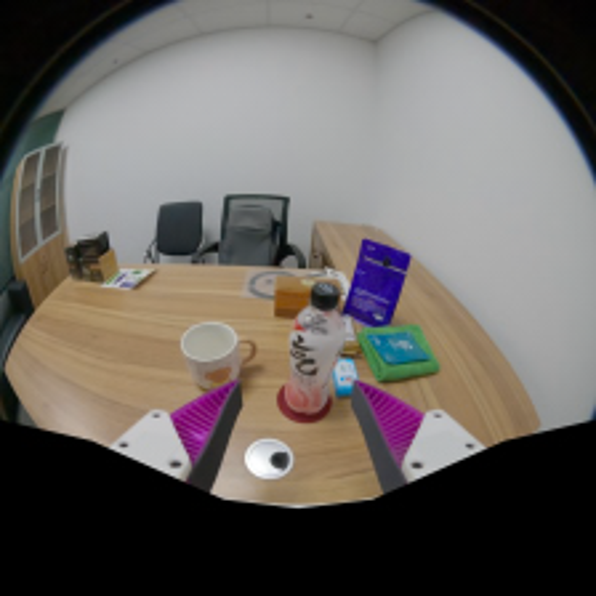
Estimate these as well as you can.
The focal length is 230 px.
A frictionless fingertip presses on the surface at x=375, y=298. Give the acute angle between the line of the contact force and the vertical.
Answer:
~77 degrees
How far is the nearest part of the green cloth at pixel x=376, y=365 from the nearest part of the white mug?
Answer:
~21.1 cm
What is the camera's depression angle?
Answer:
~32 degrees
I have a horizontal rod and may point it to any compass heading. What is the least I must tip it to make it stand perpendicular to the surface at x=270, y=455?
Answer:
~89 degrees
